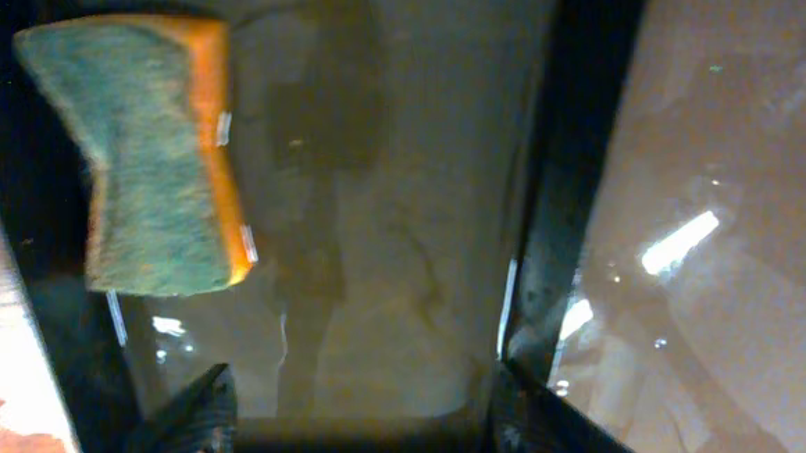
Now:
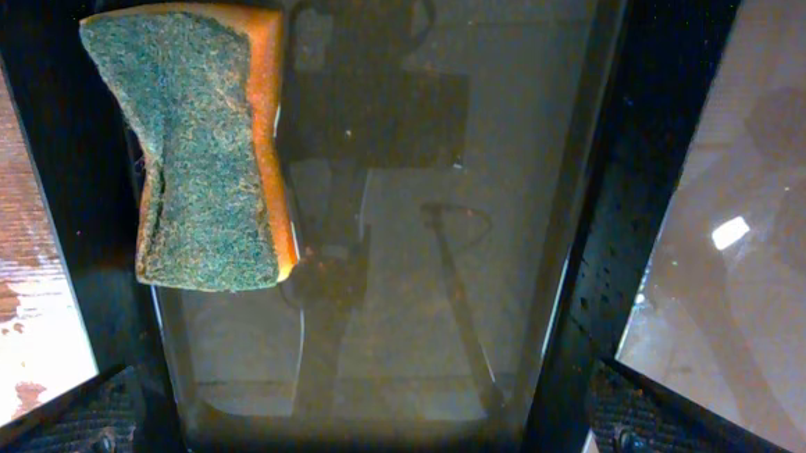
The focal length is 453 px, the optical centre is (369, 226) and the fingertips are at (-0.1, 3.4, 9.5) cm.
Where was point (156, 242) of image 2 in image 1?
[108, 248]
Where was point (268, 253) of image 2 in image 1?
[221, 256]
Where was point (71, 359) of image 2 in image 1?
[32, 370]
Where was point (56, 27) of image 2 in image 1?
out of view
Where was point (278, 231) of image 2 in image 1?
[230, 235]
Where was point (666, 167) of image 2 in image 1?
[590, 164]
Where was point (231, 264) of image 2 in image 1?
[183, 268]
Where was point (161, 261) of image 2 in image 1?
[114, 267]
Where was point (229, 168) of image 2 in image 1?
[178, 175]
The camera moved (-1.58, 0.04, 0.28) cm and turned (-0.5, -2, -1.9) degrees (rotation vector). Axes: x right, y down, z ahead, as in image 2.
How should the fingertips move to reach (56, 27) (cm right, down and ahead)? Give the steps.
In image 1: out of view, so can't triangulate
Depth by eye ≈ 13.2 cm
Right of the camera ≈ -9.3 cm
Down from the camera ≈ -5.9 cm
From the fingertips = (right, down, depth) - fingertips = (-9.3, -5.9, 13.2) - (-0.1, 3.4, 9.5) = (-9.2, -9.3, 3.7) cm
Would closing now pinch that exact spot? no
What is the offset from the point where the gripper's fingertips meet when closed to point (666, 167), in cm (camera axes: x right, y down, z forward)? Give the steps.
In image 1: (590, 164)
Lens distortion: small
Corrected for the turn = (590, 164) rotated by (0.5, 2, 1.9) degrees = (612, 167)
Shift in x = 612 - 666 = -54 px
Pixels from centre = 612 - 369 = 243 px
Depth = (focal length * move right - pixels from centre * move ahead) / shift = (453 * (-1.58) - 243 * 0.28) / (-54) = (-715.74 - 68.04) / (-54) = -783.78 / (-54) = 14.5 cm
Right of the camera = (x - centre x) * depth / focal length = (666 - 369) * 14.5 / 453 = 9.5 cm
Down from the camera = (y - centre y) * depth / focal length = (167 - 226) * 14.5 / 453 = -1.9 cm
From the fingertips = (right, down, depth) - fingertips = (9.5, -1.9, 14.5) - (-0.1, 3.4, 9.5) = (9.6, -5.3, 5.0) cm
Would closing now pinch that exact spot? no
